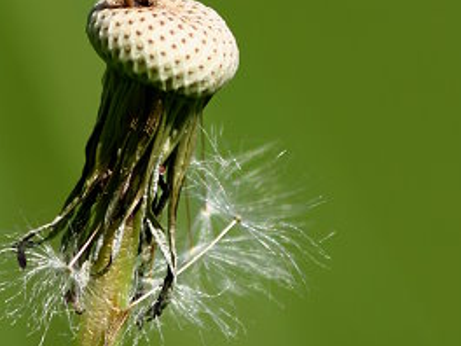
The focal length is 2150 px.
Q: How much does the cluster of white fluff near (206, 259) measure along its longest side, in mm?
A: 17 millimetres
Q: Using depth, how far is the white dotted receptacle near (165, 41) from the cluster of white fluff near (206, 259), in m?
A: 0.023 metres
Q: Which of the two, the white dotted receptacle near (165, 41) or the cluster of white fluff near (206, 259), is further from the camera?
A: The cluster of white fluff
